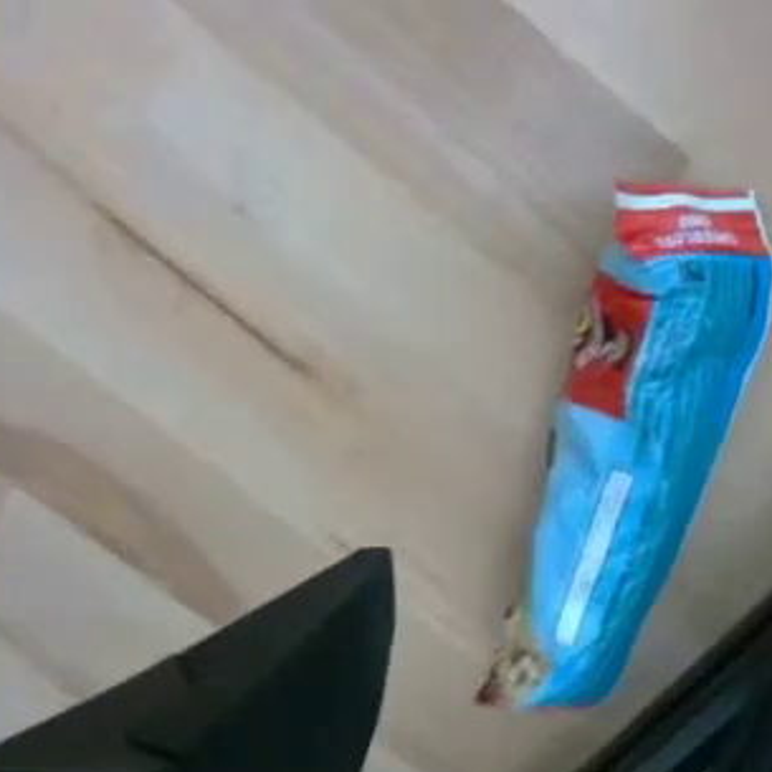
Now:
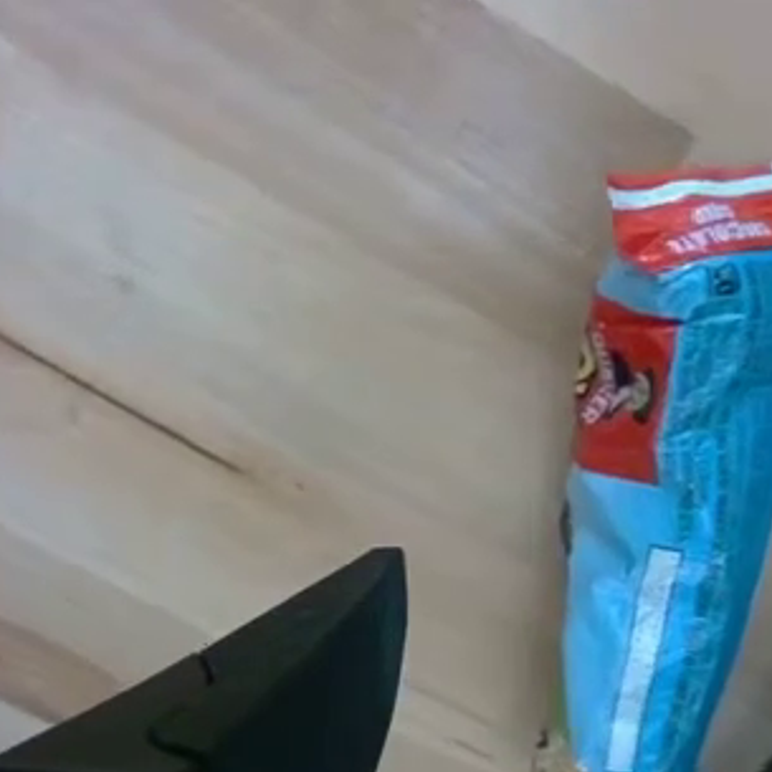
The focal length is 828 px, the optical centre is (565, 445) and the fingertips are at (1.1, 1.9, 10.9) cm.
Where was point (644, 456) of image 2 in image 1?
[617, 397]
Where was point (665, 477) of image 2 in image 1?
[631, 416]
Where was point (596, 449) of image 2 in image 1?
[581, 387]
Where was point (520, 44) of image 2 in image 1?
[573, 72]
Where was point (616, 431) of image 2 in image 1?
[599, 375]
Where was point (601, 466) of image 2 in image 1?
[583, 401]
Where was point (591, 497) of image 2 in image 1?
[572, 424]
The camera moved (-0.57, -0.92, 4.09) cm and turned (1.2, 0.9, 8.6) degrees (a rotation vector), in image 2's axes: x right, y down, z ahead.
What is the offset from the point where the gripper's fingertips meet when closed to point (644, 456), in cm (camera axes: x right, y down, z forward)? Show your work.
In image 1: (617, 397)
Lens distortion: small
With the camera's turn undone = (617, 397) rotated by (-1.2, -0.9, -8.6) degrees = (598, 408)
Shift in y = 408 - 456 = -48 px
Pixels from centre = 408 - 445 = -37 px
Depth = (focal length * move down - pixels from centre * move ahead) / shift = (828 * (-0.92) - (-37) * 4.09) / (-48) = (-761.76 - (-151.33)) / (-48) = -610.43 / (-48) = 12.7 cm
Right of the camera = (x - centre x) * depth / focal length = (644 - 565) * 12.7 / 828 = 1.2 cm
Down from the camera = (y - centre y) * depth / focal length = (456 - 445) * 12.7 / 828 = 0.2 cm
Offset = (right, down, depth) - fingertips = (1.2, 0.2, 12.7) - (1.1, 1.9, 10.9) = (0.1, -1.7, 1.8) cm
Is that point where the fingertips would close? no
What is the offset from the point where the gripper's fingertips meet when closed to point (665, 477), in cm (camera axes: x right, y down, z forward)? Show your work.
In image 1: (631, 416)
Lens distortion: small
With the camera's turn undone = (631, 416) rotated by (-1.2, -0.9, -8.6) degrees = (614, 425)
Shift in y = 425 - 477 = -52 px
Pixels from centre = 425 - 445 = -20 px
Depth = (focal length * move down - pixels from centre * move ahead) / shift = (828 * (-0.92) - (-20) * 4.09) / (-52) = (-761.76 - (-81.8)) / (-52) = -679.96 / (-52) = 13.1 cm
Right of the camera = (x - centre x) * depth / focal length = (665 - 565) * 13.1 / 828 = 1.6 cm
Down from the camera = (y - centre y) * depth / focal length = (477 - 445) * 13.1 / 828 = 0.5 cm
Offset = (right, down, depth) - fingertips = (1.6, 0.5, 13.1) - (1.1, 1.9, 10.9) = (0.5, -1.4, 2.2) cm
Is that point where the fingertips would close? no
